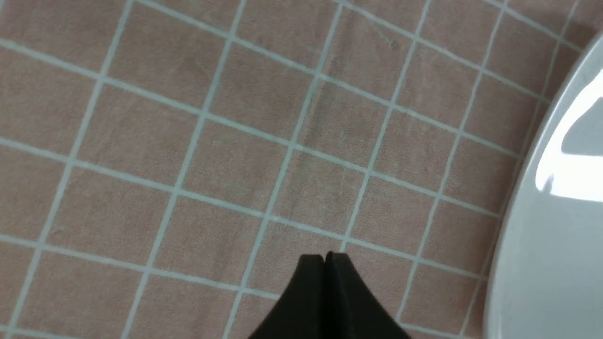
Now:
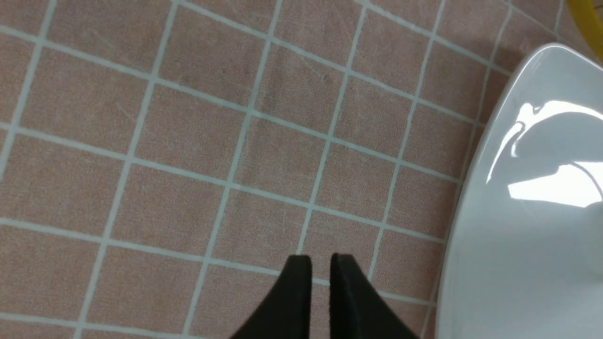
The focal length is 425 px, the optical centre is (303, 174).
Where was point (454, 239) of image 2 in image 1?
[511, 214]
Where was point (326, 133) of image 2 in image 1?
[389, 99]
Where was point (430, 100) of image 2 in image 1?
[496, 72]
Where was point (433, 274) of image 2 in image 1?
[485, 248]
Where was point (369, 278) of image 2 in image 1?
[421, 246]
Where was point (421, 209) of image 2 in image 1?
[478, 183]
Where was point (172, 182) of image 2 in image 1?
[241, 139]
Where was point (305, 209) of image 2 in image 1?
[363, 174]
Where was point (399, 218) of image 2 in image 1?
[455, 189]
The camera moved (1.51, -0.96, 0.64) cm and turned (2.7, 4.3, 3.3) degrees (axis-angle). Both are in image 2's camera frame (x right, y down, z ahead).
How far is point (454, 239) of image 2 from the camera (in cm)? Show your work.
Match in image 1: (511, 214)
Lens distortion: small
With the camera's turn undone = (511, 214) rotated by (-2.7, -4.3, -3.3) degrees = (476, 222)
Disparity in x = 476 − 454 = 22 px
Pixels from centre = 476 − 303 = 173 px
Depth = (focal length × move right − pixels from centre × move ahead) / disparity = (425 × 1.51 − 173 × 0.64) / 22 = (641.75 − 110.72) / 22 = 531.03 / 22 = 24.1 cm
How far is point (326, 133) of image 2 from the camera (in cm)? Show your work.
Match in image 1: (389, 99)
Lens distortion: small
With the camera's turn undone = (389, 99) rotated by (-2.7, -4.3, -3.3) degrees = (352, 116)
Disparity in x = 352 − 326 = 26 px
Pixels from centre = 352 − 303 = 49 px
Depth = (focal length × move right − pixels from centre × move ahead) / disparity = (425 × 1.51 − 49 × 0.64) / 26 = (641.75 − 31.36) / 26 = 610.39 / 26 = 23.5 cm
